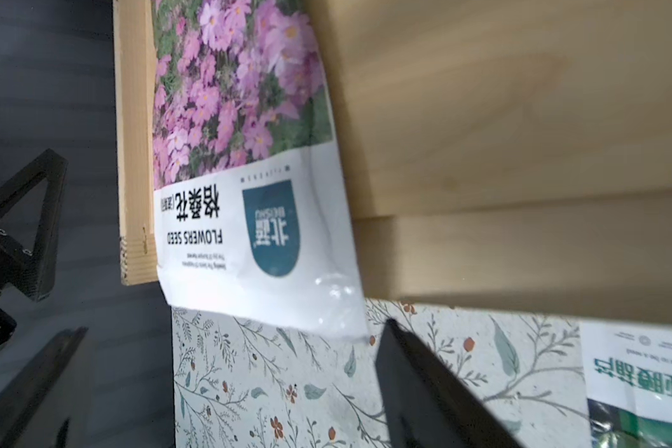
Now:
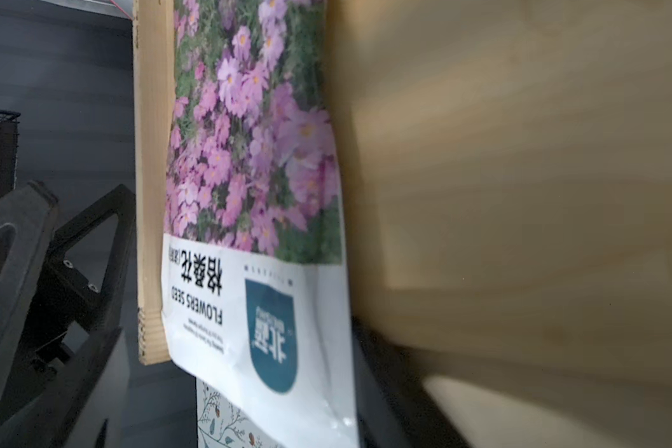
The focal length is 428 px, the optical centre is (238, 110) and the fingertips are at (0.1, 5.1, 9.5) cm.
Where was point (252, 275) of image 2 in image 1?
[249, 183]
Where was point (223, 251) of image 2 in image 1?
[218, 176]
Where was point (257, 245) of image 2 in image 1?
[251, 155]
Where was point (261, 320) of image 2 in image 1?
[261, 219]
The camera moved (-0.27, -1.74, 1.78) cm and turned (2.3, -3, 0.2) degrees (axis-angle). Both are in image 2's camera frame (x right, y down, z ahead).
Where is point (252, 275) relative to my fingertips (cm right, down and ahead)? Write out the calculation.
In image 1: (249, 183)
Lens distortion: small
With the camera's turn undone = (249, 183) rotated by (-2.3, 3, -0.2) degrees = (272, 201)
Parallax in y = 201 − 275 = -74 px
Pixels from centre = 201 − 110 = 91 px
Depth = (focal length × move down − pixels from centre × move ahead) ÷ parallax = (428 × (-1.74) − 91 × 1.78) ÷ (-74) = (-744.72 − 161.98) ÷ (-74) = -906.7 ÷ (-74) = 12.3 cm
Right of the camera ≈ 0.4 cm
Down from the camera ≈ 4.4 cm
From the fingertips = (right, down, depth) − fingertips = (0.4, 4.4, 12.3) − (0.1, 5.1, 9.5) = (0.3, -0.7, 2.8) cm
Between the fingers? no
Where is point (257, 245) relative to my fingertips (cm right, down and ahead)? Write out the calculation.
In image 1: (251, 155)
Lens distortion: small, but non-square pixels can throw off triangulation
Estimated depth ≈ 12.0 cm
Right of the camera ≈ 0.5 cm
Down from the camera ≈ 3.5 cm
From the fingertips = (right, down, depth) − fingertips = (0.5, 3.5, 12.0) − (0.1, 5.1, 9.5) = (0.4, -1.6, 2.5) cm
Between the fingers? no
